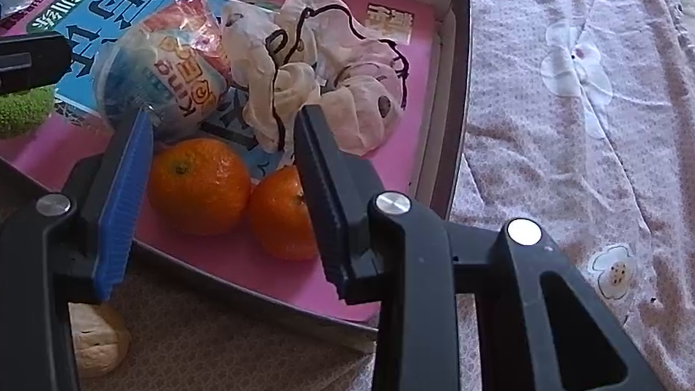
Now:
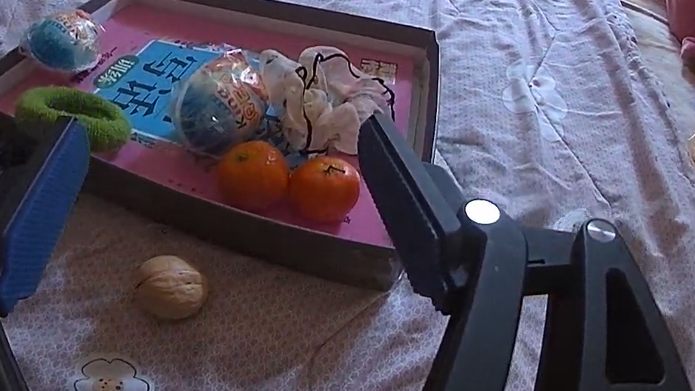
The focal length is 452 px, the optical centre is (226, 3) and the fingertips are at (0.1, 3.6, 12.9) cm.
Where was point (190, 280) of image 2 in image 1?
[99, 341]
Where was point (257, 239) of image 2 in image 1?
[196, 279]
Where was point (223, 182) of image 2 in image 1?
[155, 198]
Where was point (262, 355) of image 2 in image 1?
out of view
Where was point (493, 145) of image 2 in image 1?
[527, 142]
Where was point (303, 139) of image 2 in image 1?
[273, 144]
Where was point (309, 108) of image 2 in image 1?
[283, 98]
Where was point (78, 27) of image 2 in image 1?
out of view
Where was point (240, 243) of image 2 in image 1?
[178, 275]
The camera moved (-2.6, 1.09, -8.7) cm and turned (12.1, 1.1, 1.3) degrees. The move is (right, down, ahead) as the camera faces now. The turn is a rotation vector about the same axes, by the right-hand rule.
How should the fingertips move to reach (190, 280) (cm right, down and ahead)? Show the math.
Match in image 1: (99, 341)
Lens distortion: too large to triangulate
Estimated depth ~ 17.7 cm
Right of the camera ~ -1.6 cm
Down from the camera ~ 12.6 cm
Offset = (right, down, depth) - fingertips = (-1.6, 12.6, 17.7) - (0.1, 3.6, 12.9) = (-1.7, 9.0, 4.8) cm
Is that point where the fingertips would close? no
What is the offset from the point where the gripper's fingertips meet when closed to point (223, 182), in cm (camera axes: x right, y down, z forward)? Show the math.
Match in image 1: (155, 198)
Lens distortion: large, but it mostly cancels out here
Corrected for the turn = (155, 198) rotated by (-12.1, -1.1, -1.3) degrees = (143, 328)
Parallax in y = 328 - 182 = 146 px
Pixels from centre = 328 - 3 = 325 px
Depth = (focal length * move down - pixels from centre * move ahead) / parallax = (452 * 1.09 - 325 * (-8.7)) / 146 = (492.68 - (-2827.5)) / 146 = 3320.18 / 146 = 22.7 cm
Right of the camera ~ -0.2 cm
Down from the camera ~ 9.5 cm
Offset = (right, down, depth) - fingertips = (-0.2, 9.5, 22.7) - (0.1, 3.6, 12.9) = (-0.3, 5.9, 9.8) cm
Is that point where the fingertips would close? no
